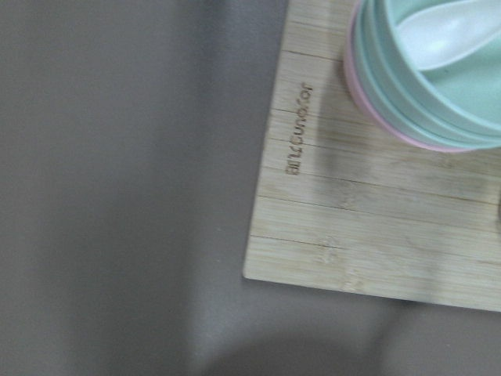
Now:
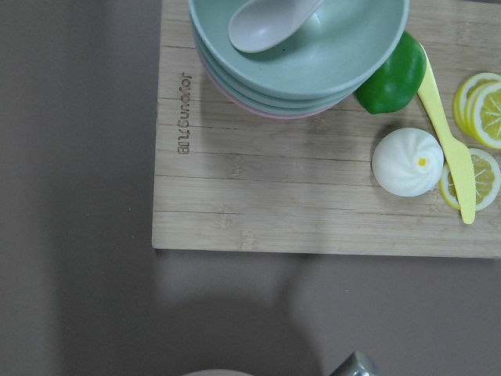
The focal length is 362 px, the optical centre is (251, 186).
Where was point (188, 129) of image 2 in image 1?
[300, 147]
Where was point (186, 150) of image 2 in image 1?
[295, 171]
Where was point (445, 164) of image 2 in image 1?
out of view
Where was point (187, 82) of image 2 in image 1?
[306, 94]
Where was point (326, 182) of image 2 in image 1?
[446, 223]
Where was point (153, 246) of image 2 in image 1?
[245, 275]
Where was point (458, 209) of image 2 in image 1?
out of view
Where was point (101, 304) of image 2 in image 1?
[175, 333]
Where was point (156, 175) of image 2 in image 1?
[259, 196]
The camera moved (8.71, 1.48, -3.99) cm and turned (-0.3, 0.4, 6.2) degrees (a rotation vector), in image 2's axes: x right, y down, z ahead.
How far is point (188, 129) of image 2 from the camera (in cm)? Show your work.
Match in image 1: (300, 147)
Lens distortion: small
Corrected for the turn = (300, 147) rotated by (0.3, -0.4, -6.2) degrees = (293, 140)
Parallax in x = 293 - 188 = 105 px
Pixels from centre = 293 - 251 = 42 px
Depth = (focal length · move right - pixels from centre · move ahead) / parallax = (362 · 8.71 - 42 · (-3.99)) / 105 = (3153.02 - (-167.58)) / 105 = 3320.6 / 105 = 31.6 cm
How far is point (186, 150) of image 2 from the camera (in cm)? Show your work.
Match in image 1: (295, 171)
Lens distortion: small
Corrected for the turn = (295, 171) rotated by (0.3, -0.4, -6.2) degrees = (290, 165)
Parallax in x = 290 - 186 = 104 px
Pixels from centre = 290 - 251 = 39 px
Depth = (focal length · move right - pixels from centre · move ahead) / parallax = (362 · 8.71 - 39 · (-3.99)) / 104 = (3153.02 - (-155.61)) / 104 = 3308.63 / 104 = 31.8 cm
